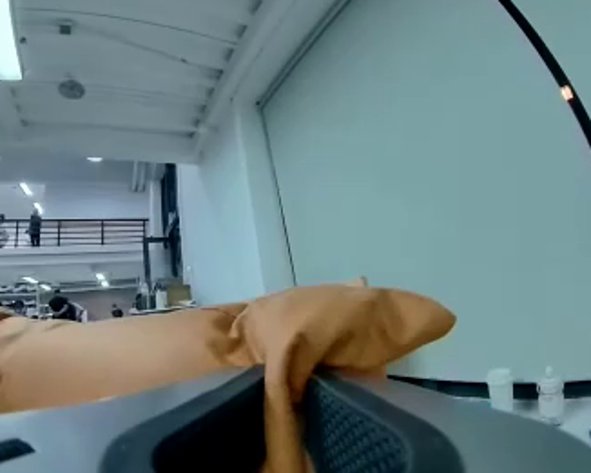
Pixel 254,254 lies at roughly 188cm from the camera.
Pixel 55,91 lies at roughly 169cm from the camera.
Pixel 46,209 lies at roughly 457cm from the camera.
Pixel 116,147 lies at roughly 246cm from the camera.
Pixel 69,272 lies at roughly 489cm from the camera.
